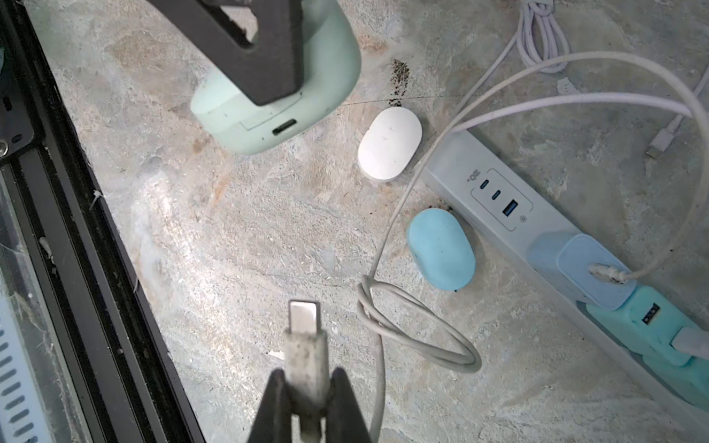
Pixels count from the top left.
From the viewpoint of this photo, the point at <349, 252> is 30.8 cm away.
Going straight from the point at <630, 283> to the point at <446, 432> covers 16.2 cm.
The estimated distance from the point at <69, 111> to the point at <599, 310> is 45.3 cm.
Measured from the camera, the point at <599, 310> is 26.0 cm away.
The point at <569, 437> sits 31.6 cm from the camera.
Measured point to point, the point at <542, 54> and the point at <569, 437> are 28.7 cm apart.
